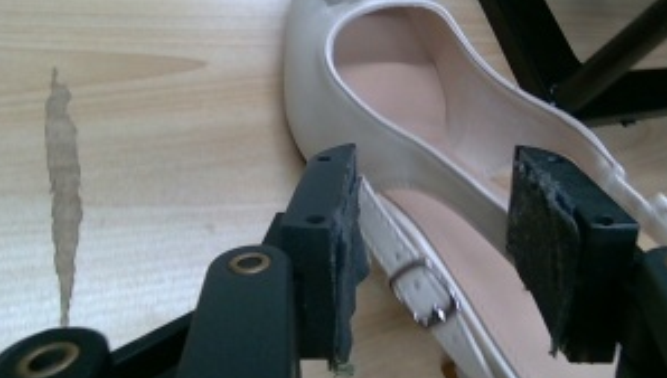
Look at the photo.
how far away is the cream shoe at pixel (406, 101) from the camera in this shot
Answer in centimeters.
21.7 centimeters.
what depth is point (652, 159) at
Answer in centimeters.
Its depth is about 26.5 centimeters.
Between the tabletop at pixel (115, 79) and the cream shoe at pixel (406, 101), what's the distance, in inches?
I get 4.6 inches.
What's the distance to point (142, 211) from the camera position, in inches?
It's 6.9 inches away.
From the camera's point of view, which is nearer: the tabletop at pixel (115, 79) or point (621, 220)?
Should be point (621, 220).
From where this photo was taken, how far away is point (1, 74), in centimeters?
Point (1, 74) sits about 18.0 centimeters away.
